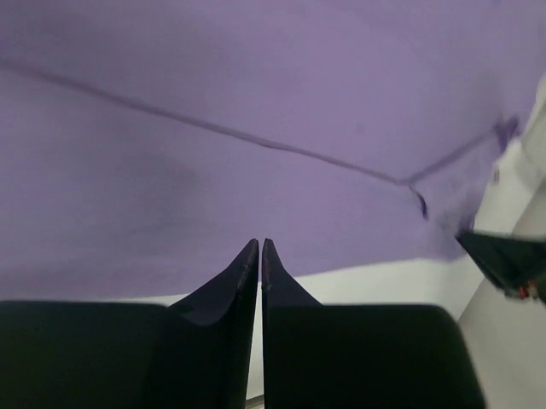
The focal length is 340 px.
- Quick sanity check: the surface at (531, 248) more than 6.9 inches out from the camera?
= Yes.
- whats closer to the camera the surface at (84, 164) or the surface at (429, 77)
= surface at (84, 164)
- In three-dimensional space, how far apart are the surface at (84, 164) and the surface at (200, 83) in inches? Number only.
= 3.2
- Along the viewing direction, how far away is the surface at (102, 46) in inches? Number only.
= 6.6
